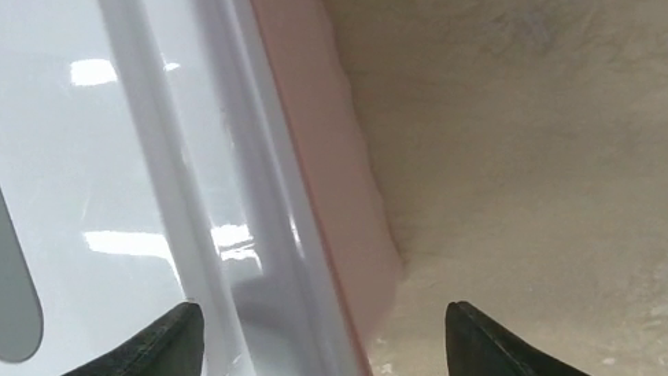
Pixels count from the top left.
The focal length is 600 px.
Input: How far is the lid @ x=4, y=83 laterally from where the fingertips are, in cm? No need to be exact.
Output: left by 10 cm
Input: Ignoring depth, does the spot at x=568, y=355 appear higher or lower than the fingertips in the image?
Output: lower
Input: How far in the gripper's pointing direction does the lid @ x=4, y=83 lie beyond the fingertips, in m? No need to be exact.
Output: approx. 0.07 m
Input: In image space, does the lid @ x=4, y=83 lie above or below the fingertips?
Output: above
